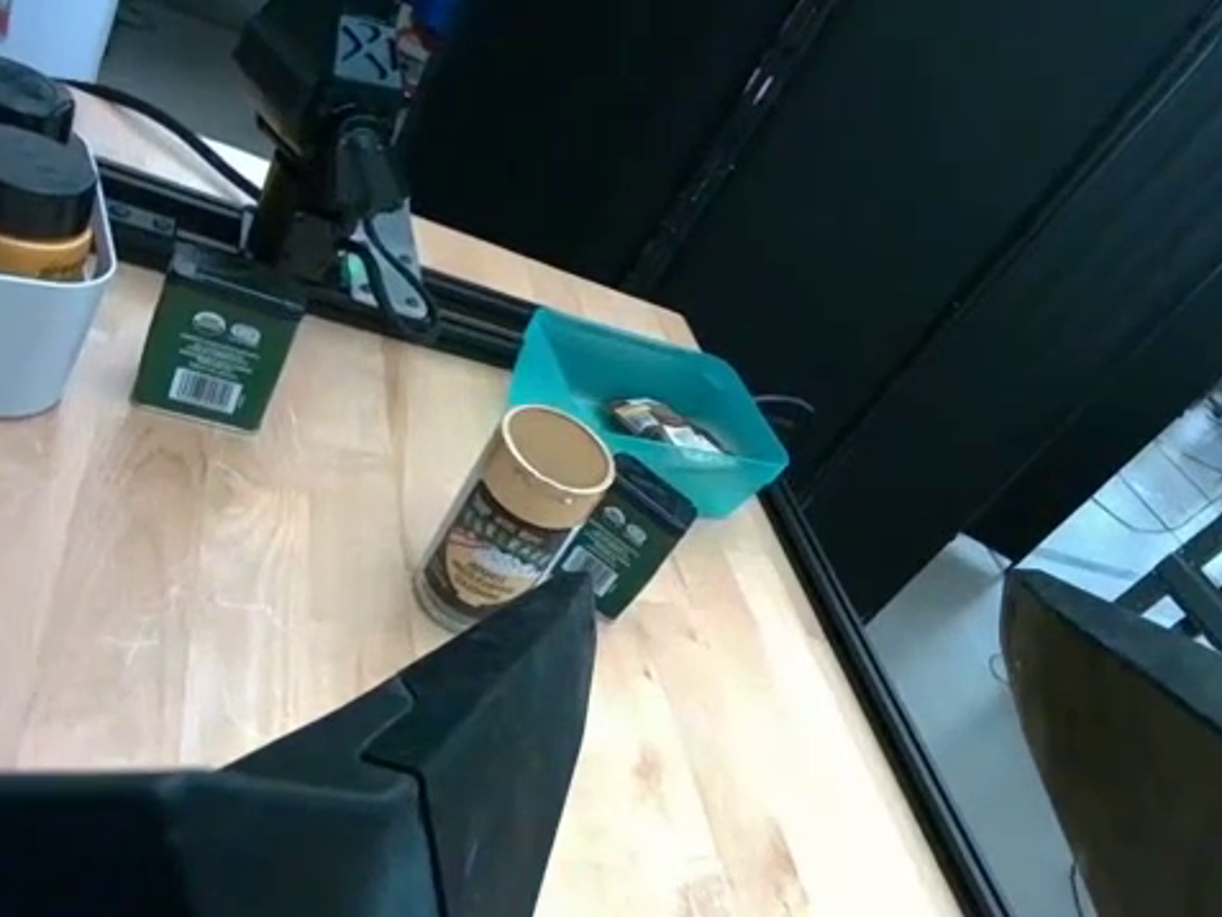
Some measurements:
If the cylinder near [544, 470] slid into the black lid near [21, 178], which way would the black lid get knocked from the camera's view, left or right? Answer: left
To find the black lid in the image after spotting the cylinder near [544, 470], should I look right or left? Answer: left
